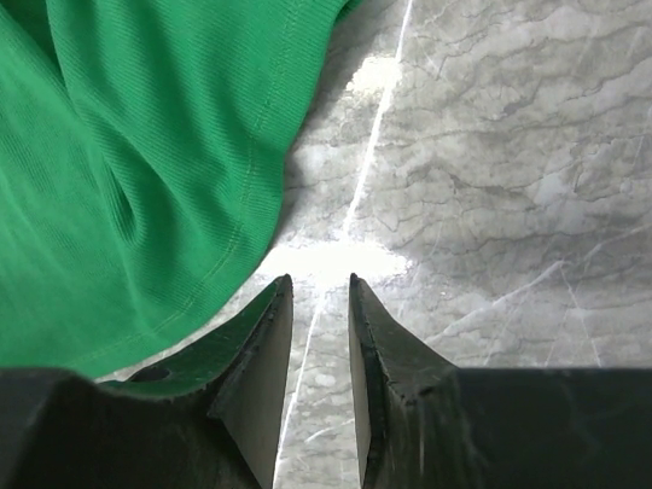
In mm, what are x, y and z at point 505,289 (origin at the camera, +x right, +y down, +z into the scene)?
(72, 18, 188)

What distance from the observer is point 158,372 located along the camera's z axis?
0.078 m

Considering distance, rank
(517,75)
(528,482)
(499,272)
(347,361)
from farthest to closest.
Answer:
(347,361) → (499,272) → (517,75) → (528,482)

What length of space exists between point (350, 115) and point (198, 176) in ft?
0.221

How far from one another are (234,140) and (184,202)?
3.5cm

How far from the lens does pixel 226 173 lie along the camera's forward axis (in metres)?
0.200

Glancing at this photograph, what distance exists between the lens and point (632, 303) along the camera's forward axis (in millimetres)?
174

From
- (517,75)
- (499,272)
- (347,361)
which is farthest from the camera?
(347,361)

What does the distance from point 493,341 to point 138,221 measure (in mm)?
158

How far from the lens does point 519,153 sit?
0.566 feet

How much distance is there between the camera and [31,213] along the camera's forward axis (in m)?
0.243

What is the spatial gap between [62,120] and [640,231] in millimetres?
245

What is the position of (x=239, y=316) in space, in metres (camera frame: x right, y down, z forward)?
(-0.020, 0.016, 0.109)

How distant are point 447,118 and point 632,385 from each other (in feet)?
0.518

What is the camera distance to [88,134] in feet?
0.682

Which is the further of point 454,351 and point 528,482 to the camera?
point 454,351

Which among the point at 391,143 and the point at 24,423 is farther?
the point at 391,143

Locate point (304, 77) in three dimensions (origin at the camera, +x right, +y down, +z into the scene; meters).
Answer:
(-0.008, -0.063, 0.177)

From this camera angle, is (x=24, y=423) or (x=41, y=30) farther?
(x=41, y=30)

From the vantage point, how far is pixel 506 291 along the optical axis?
0.189 metres

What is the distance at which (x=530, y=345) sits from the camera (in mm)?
191

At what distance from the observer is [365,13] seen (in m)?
0.177

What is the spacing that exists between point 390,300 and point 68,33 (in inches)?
6.87
